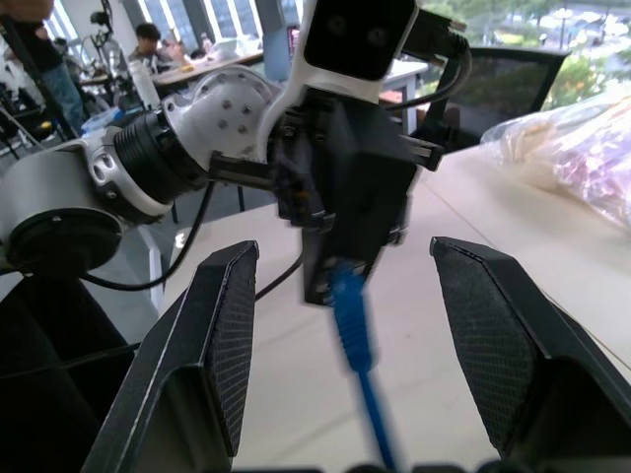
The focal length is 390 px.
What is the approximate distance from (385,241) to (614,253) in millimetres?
390

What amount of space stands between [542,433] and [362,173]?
77 mm

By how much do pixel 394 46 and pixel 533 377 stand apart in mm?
135

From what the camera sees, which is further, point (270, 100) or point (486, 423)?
point (270, 100)

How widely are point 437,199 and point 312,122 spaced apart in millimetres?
432

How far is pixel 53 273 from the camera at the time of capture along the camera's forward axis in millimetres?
238

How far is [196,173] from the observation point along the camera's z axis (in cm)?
24.9

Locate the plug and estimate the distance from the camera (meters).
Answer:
(347, 301), 0.101 meters

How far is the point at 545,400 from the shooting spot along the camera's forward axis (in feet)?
0.201

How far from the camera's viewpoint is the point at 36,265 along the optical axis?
228 millimetres

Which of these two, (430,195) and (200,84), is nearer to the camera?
(200,84)

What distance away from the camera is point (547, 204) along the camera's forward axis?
0.483 m

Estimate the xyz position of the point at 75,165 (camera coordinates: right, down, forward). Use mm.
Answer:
(-146, -44, 239)

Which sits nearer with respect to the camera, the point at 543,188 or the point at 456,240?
the point at 456,240

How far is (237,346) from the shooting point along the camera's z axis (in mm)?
74

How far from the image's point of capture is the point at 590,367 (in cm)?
5.8

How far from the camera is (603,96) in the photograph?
0.474 meters

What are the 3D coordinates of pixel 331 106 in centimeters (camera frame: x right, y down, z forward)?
(0.8, -5.0, 15.2)
